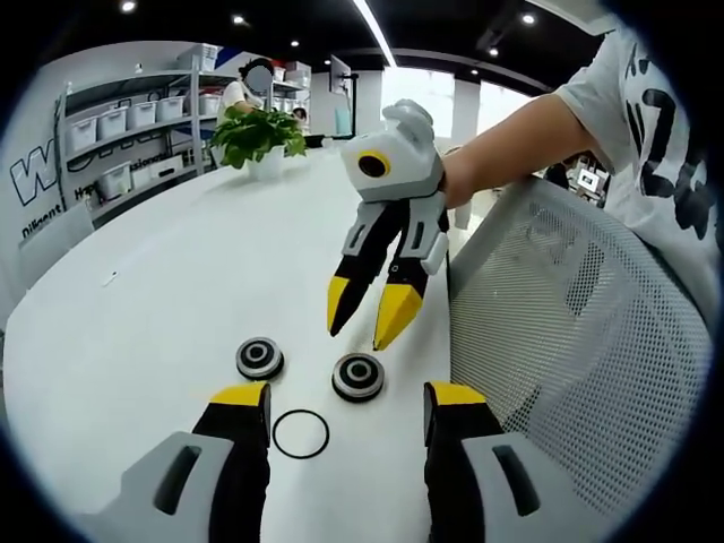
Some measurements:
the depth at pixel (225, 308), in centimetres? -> The camera is 25.7 centimetres from pixel (225, 308).
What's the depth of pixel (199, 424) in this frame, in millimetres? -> 61 millimetres, roughly.
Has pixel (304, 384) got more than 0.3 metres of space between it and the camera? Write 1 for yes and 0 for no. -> 0
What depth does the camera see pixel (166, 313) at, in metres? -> I'd say 0.237 metres.
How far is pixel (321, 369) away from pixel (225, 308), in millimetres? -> Somewhere around 145 millimetres.
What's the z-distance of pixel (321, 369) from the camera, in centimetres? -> It's about 20.4 centimetres away.
